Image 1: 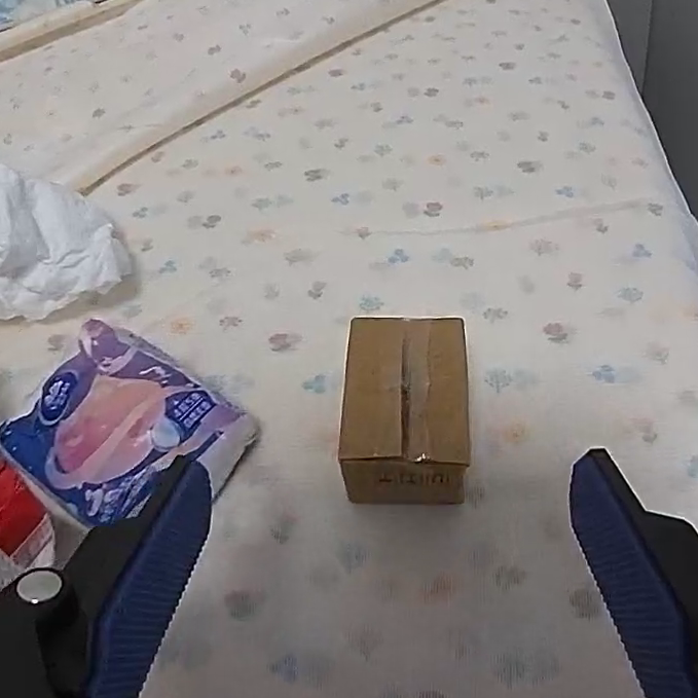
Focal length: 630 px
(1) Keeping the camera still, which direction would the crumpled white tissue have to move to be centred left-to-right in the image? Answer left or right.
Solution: right
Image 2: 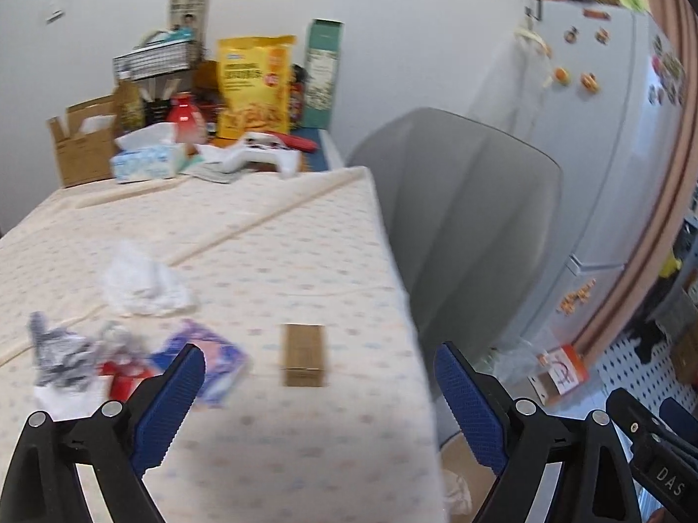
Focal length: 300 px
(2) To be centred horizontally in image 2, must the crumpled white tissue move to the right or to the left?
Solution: right
